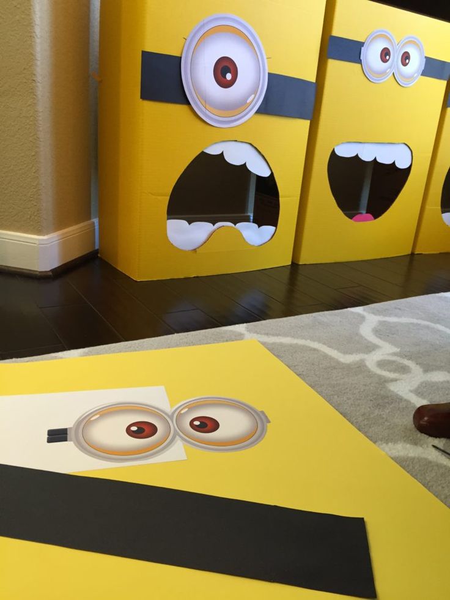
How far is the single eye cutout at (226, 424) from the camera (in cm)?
65.0
